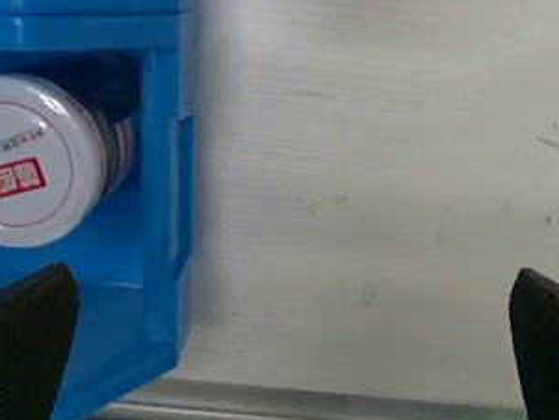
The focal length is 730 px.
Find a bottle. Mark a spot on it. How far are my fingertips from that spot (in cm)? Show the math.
Where the fingertips would meet: at (290, 283), depth ≈ 14.9 cm
Bottle: at (26, 149), depth ≈ 24.7 cm
Ahead = object depth − fingertip depth = 24.7 − 14.9 = 9.8 cm
Right of the fingertips ≈ -9.4 cm
Down from the fingertips ≈ -3.5 cm
Distance = √(ahead² + right² + down²) = √(9.8² + (-9.4)² + (-3.5)²) = 14.0 cm
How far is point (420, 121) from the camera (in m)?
0.34
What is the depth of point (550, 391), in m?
0.12
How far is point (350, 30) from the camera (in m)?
0.33
